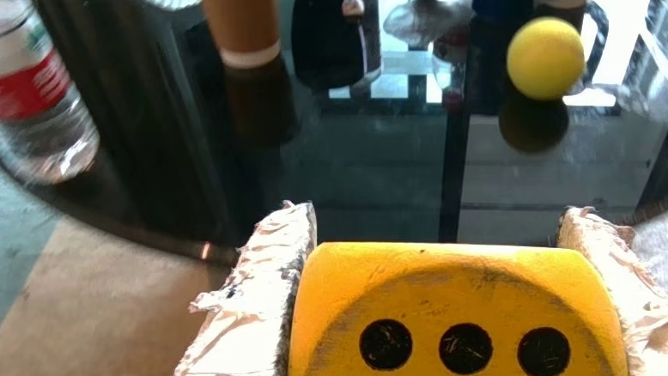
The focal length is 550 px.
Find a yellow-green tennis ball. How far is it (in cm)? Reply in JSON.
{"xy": [544, 50], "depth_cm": 45.6}
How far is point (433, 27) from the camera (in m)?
0.585
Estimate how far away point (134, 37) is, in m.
0.573
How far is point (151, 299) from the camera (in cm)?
90.3
